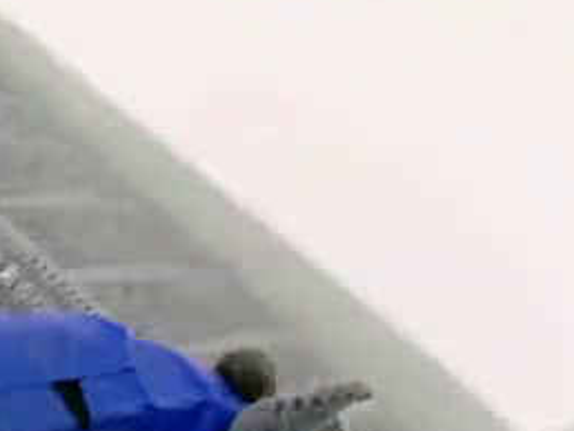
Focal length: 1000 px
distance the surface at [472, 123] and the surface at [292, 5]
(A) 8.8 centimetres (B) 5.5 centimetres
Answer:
B
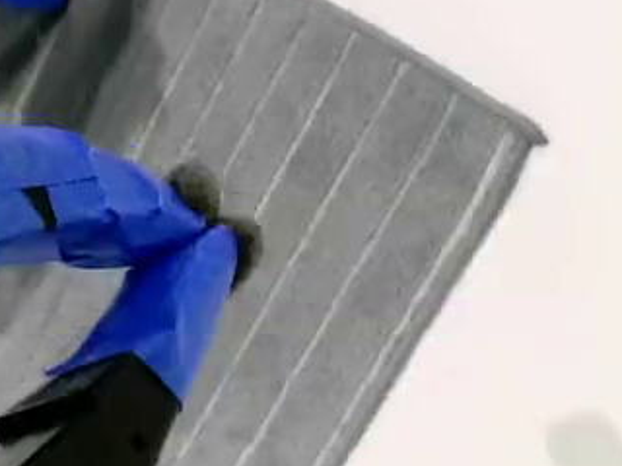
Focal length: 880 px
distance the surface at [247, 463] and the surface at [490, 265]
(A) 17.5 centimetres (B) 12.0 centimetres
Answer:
B
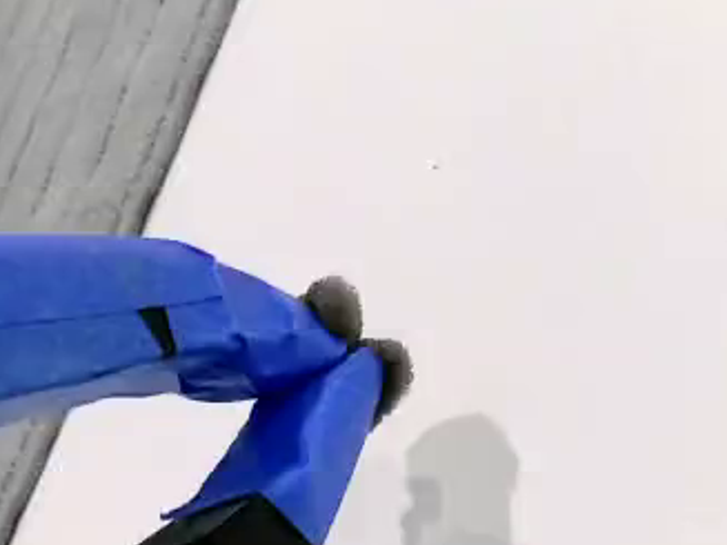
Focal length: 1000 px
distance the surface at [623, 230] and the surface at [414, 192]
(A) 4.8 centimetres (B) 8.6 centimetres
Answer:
A
